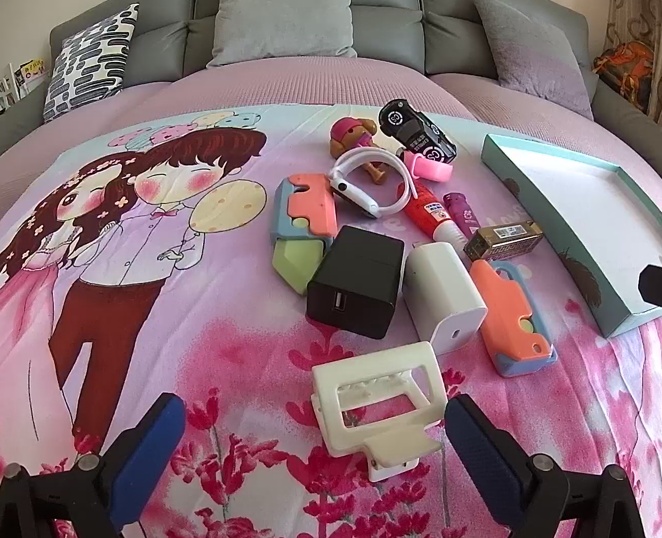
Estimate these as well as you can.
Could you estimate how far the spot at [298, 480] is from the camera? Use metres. 0.104 metres from the camera.
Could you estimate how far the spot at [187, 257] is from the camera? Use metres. 0.191 metres from the camera.
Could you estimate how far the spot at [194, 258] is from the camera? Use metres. 0.190 metres from the camera.
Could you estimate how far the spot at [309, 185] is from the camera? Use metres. 0.216 metres from the camera.
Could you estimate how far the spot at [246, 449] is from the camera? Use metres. 0.112 metres from the camera.
